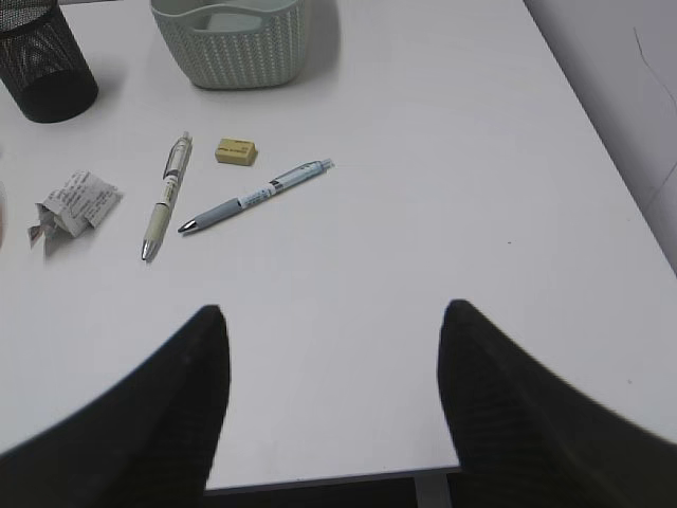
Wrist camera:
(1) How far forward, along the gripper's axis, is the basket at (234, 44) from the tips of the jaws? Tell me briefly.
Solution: The basket at (234, 44): 41.4 cm.
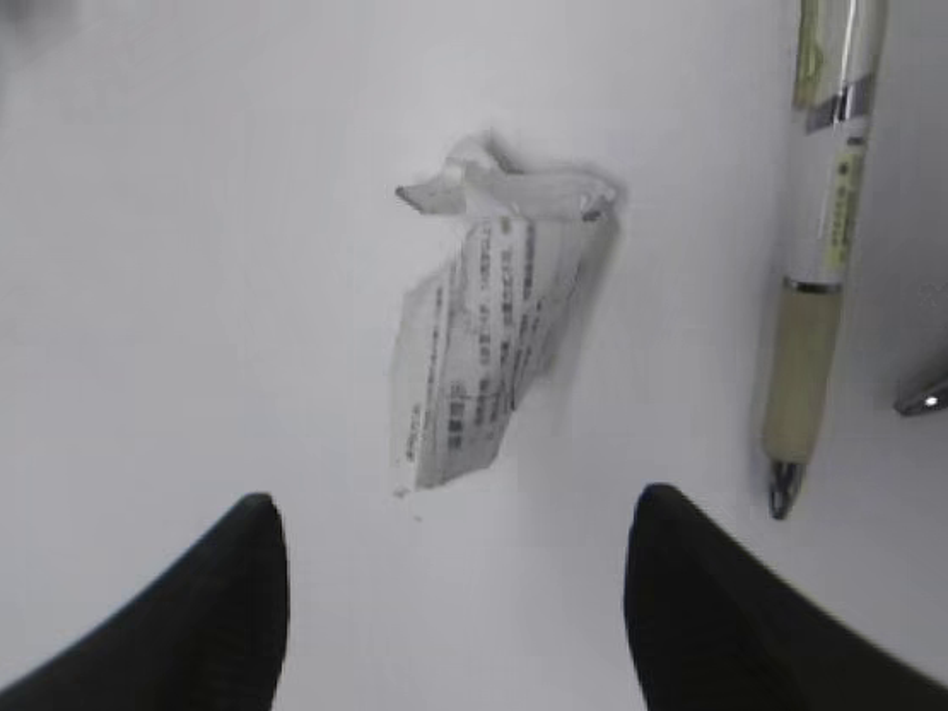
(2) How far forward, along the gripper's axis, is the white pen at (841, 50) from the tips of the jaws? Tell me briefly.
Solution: The white pen at (841, 50): 6.8 cm.
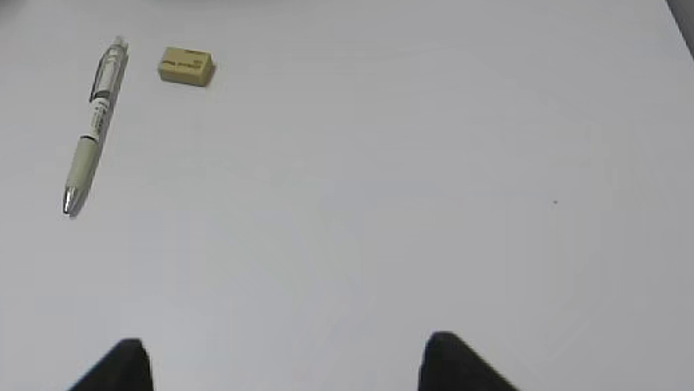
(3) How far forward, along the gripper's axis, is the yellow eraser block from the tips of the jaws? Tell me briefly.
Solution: The yellow eraser block: 34.6 cm.
